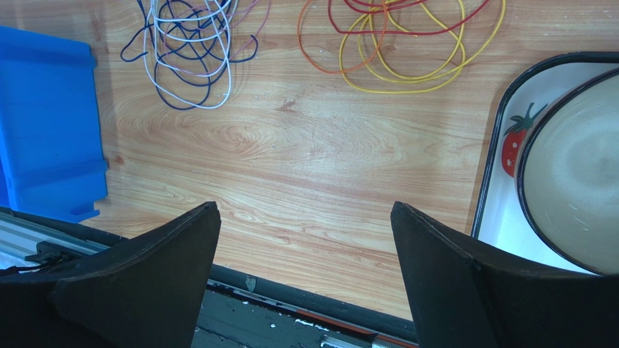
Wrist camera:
**Panning which way, right or left, would bring the strawberry-print tray at pixel (501,228) through the centre of the view before it exits?
[a] right
[b] left**
a

**If the picture stays fixed, which way must the frame move to put the round dark-rimmed bowl at pixel (566,178) in the centre, left or right?
[a] left
[b] right**
b

